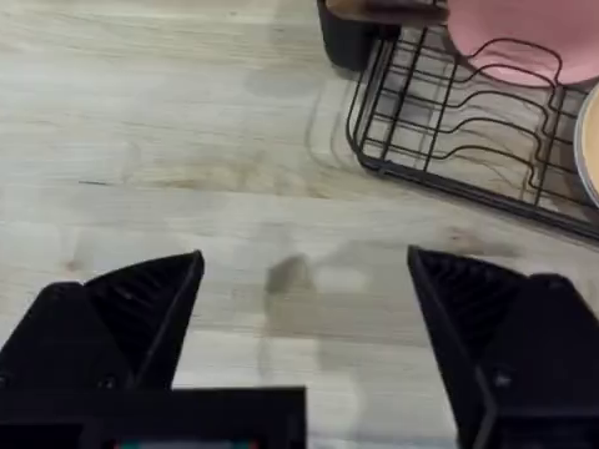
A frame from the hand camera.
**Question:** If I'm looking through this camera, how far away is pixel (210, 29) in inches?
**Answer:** 19.0 inches

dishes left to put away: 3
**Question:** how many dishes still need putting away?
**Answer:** there are 3 dishes left to put away.

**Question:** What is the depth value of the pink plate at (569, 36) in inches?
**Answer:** 16.2 inches

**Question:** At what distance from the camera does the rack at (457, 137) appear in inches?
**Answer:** 18.1 inches

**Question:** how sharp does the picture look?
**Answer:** a bit soft and blurry

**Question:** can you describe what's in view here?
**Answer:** a black wire rack sits on a pale wood-grain surface toward the upper right, with a pink rounded item and part of another round, pale item by it. a dark container with something brown across its top is at the rack's corner. two black gripper fingers reach in from the bottom of the view, with nothing between them but the bare surface.

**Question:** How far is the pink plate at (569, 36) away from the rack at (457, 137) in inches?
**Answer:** 5.1 inches

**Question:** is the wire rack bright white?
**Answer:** no, the wire rack is black.

